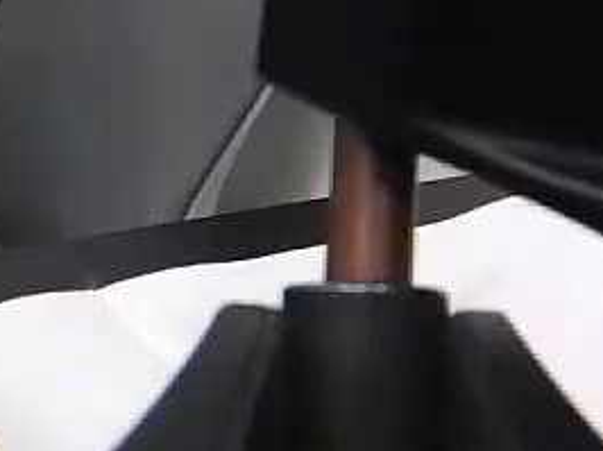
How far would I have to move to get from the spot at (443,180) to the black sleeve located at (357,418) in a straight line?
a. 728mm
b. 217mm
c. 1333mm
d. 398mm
a
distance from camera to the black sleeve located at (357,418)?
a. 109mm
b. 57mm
a
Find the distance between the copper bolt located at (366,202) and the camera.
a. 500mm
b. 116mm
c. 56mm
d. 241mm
b
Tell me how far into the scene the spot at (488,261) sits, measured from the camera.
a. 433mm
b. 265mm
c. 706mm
c
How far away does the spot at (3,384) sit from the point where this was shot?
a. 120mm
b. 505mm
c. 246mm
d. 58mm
b
